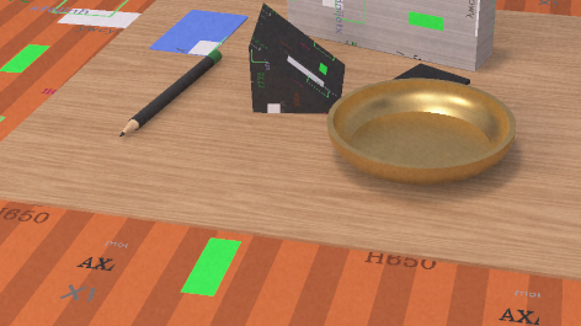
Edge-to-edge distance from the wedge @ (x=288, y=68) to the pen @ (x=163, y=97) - 36 mm
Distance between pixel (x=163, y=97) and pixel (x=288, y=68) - 93 mm
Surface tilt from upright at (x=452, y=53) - 0 degrees
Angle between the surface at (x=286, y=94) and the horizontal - 90 degrees
